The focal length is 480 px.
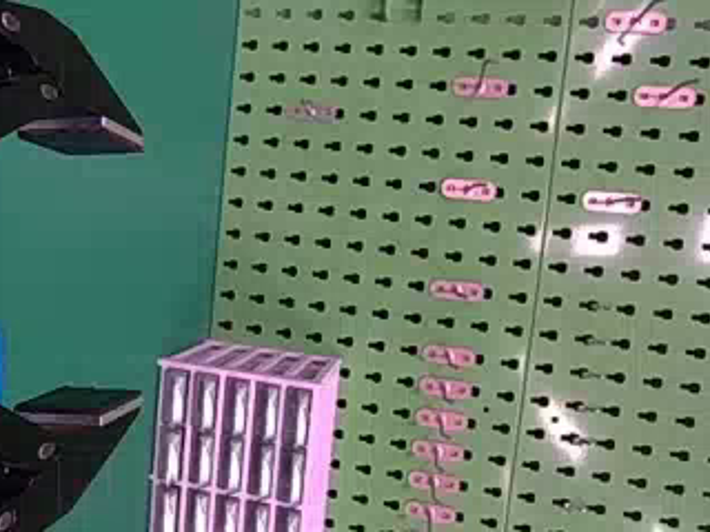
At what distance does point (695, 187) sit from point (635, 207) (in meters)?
0.08

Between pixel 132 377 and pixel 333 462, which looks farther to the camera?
pixel 333 462

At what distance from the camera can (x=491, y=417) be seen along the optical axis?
721 mm

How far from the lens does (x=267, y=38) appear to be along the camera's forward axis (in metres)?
0.75

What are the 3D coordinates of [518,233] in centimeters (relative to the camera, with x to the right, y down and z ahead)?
(23.8, -4.7, 70.4)

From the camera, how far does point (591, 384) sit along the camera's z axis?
698 mm

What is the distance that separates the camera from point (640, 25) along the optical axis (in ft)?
2.19

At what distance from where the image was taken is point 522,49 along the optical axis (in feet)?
2.27

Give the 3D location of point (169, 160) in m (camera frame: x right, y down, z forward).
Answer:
(-0.237, -0.135, 0.609)

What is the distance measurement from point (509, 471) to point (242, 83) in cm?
72.7

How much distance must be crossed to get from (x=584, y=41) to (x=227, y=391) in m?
0.69

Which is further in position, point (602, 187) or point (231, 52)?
point (231, 52)

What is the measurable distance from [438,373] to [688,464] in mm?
373

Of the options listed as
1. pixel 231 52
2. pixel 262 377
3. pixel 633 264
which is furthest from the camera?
pixel 231 52

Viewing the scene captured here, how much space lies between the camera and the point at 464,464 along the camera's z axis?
0.73 m

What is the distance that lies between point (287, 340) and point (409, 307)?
0.20 metres

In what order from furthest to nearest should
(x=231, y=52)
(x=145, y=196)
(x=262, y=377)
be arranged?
(x=231, y=52)
(x=262, y=377)
(x=145, y=196)

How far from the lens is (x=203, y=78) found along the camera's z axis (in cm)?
67.0

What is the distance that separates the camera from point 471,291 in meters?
0.72

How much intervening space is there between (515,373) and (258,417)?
0.38 meters

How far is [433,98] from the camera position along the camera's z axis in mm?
714

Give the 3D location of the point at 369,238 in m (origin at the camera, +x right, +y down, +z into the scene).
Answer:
(0.022, -0.042, 0.737)
